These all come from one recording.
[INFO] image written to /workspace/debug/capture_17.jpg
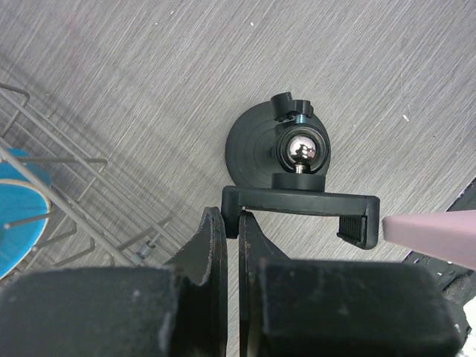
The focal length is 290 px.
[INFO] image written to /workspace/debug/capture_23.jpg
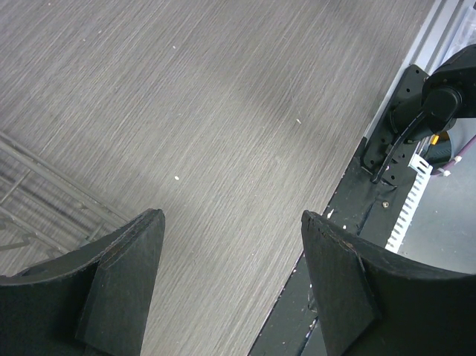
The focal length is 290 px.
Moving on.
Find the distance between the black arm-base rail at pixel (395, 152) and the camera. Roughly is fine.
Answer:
42 cm
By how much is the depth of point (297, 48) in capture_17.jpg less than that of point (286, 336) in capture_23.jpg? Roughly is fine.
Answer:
5 cm
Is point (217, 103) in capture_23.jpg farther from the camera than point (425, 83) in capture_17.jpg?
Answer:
yes
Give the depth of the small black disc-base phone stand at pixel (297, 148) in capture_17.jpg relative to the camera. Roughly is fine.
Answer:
14 cm
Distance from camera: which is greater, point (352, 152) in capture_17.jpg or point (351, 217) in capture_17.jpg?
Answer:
point (352, 152) in capture_17.jpg
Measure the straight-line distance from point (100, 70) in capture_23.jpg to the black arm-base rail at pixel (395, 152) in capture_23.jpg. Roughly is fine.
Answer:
42 cm
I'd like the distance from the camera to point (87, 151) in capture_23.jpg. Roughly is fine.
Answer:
34 cm
